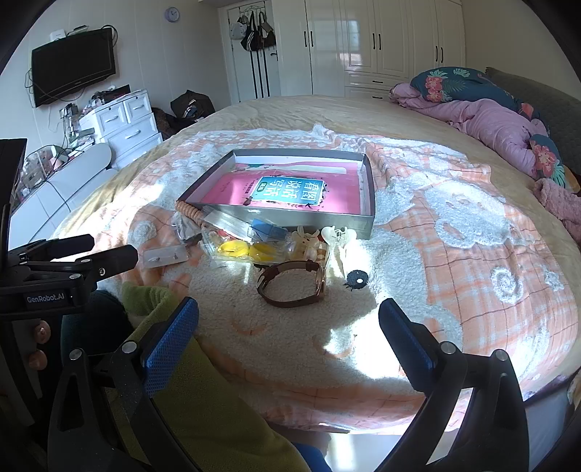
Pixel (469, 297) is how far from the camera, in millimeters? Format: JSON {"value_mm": 189}
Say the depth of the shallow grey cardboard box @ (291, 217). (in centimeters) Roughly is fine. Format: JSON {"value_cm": 29}
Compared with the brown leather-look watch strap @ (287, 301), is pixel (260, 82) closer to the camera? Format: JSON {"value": false}
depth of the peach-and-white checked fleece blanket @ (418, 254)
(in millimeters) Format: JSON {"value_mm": 249}
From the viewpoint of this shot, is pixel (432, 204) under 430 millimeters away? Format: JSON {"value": true}
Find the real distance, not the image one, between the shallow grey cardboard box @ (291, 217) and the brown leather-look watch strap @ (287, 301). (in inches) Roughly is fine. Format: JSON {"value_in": 5}
